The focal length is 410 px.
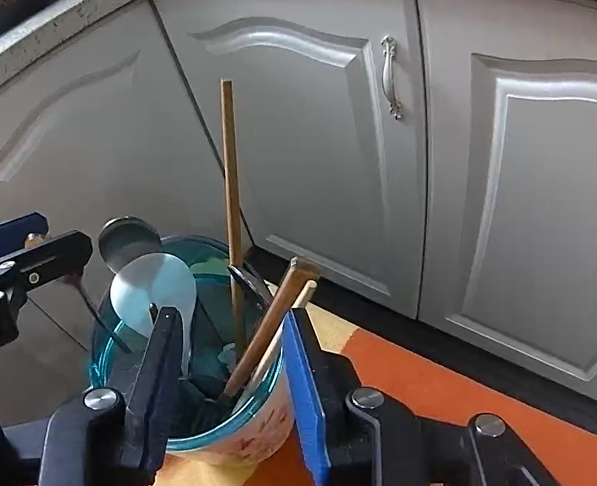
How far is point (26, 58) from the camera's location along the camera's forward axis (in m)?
0.427

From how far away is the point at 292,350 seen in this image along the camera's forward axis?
0.356 ft

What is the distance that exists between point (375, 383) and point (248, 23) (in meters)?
0.477

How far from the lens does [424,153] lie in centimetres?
51.3

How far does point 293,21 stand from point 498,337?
629 mm

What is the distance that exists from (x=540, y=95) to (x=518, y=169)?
10.5 cm

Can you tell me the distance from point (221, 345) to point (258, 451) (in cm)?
7.8

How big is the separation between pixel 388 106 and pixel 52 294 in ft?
2.034

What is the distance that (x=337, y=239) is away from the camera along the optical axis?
80.1 cm

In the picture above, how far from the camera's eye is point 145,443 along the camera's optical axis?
71 millimetres

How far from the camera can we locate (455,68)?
1.294 ft

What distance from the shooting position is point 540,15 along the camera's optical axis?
28.9 centimetres

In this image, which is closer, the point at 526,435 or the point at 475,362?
the point at 526,435

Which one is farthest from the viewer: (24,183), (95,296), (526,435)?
(95,296)

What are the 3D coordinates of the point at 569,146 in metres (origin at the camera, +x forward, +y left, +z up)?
(0.368, -0.302, 0.096)

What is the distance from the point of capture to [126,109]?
24.56 inches

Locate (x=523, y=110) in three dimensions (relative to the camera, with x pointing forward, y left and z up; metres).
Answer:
(0.378, -0.249, 0.134)

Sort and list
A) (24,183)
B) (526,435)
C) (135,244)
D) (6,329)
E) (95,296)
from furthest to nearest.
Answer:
(95,296) > (24,183) > (526,435) > (135,244) > (6,329)

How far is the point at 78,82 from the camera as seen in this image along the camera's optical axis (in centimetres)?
52.9

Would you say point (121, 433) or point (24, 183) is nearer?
point (121, 433)

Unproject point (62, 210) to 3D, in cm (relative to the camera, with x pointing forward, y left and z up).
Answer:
(58.7, 38.3, 5.0)

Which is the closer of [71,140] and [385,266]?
[71,140]

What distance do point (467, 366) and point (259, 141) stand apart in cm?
59.4
